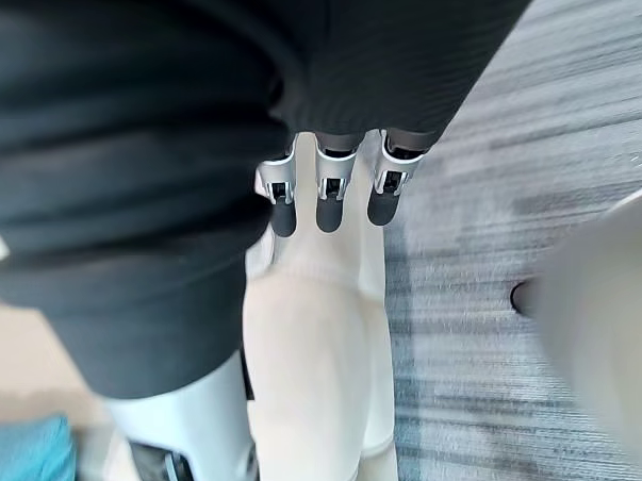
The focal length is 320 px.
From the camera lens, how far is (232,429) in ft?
0.239

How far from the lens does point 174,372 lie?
0.198 ft

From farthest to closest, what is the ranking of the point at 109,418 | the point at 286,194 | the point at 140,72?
1. the point at 109,418
2. the point at 286,194
3. the point at 140,72

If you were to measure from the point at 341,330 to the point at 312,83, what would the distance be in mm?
316

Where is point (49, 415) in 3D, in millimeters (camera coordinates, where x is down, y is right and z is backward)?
(172, -267, -296)

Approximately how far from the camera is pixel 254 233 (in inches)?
2.48

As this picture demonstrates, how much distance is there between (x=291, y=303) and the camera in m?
0.308

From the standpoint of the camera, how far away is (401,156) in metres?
0.135

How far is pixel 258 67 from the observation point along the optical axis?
0.177 feet

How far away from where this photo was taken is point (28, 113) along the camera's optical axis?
0.131 ft

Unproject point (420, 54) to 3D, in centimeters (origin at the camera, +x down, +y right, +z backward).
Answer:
(-3.6, 1.9, -6.4)

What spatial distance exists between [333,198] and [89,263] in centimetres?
12.8

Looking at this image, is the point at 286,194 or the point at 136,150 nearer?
the point at 136,150

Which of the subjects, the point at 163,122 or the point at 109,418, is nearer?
the point at 163,122

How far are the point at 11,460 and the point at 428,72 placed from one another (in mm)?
375

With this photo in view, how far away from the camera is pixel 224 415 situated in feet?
0.230

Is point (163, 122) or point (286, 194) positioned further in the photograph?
point (286, 194)

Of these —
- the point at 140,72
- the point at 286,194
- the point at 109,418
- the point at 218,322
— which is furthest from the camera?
the point at 109,418

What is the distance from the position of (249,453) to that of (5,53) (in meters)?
0.089

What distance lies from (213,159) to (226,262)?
1.9cm

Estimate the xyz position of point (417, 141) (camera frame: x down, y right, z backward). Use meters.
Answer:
(-0.034, 0.033, -0.113)

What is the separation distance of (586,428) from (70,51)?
64.2cm

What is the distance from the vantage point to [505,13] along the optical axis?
0.060 meters
